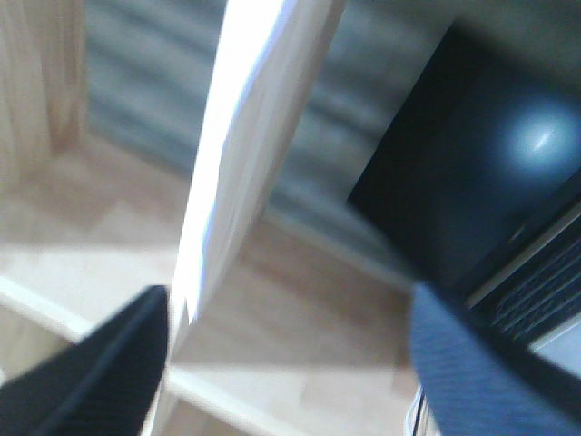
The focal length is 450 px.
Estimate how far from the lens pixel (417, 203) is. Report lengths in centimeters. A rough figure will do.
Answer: approx. 63 cm
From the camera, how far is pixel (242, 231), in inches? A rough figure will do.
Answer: approx. 24 in
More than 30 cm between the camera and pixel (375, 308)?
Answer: yes
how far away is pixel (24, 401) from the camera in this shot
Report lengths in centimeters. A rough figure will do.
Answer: approx. 7 cm
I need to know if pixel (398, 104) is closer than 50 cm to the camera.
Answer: no
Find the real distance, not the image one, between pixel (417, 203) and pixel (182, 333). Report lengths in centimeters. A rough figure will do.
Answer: approx. 35 cm
